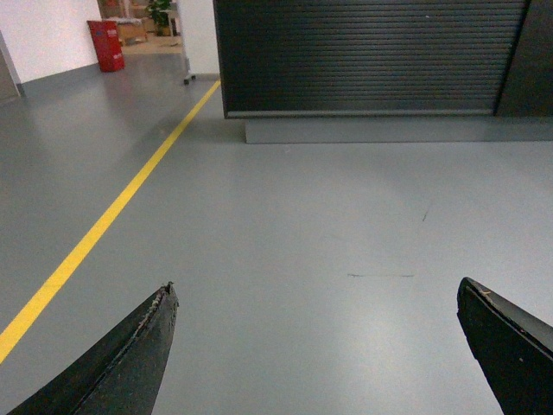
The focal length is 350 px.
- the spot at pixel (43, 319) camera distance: 84.6cm
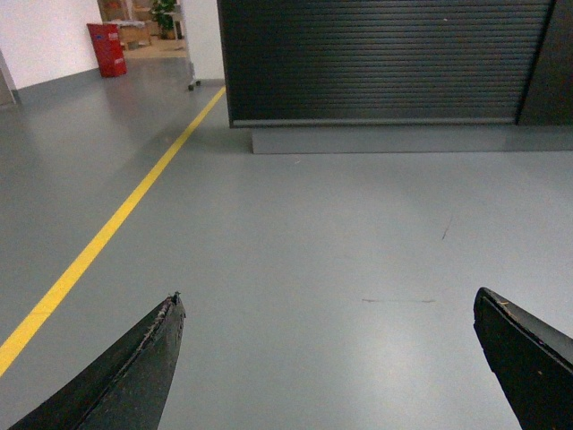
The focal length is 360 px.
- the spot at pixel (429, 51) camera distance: 153.7cm
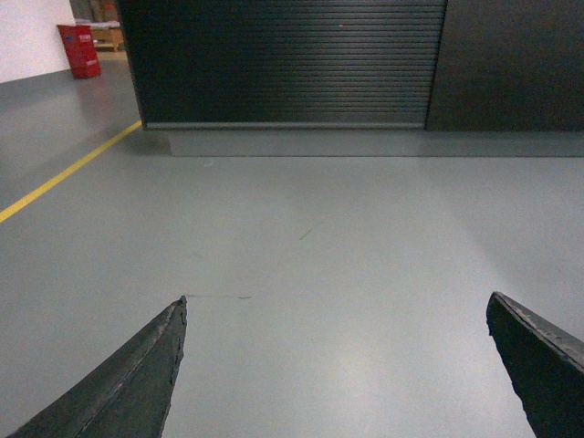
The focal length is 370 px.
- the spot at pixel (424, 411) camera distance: 69.4cm
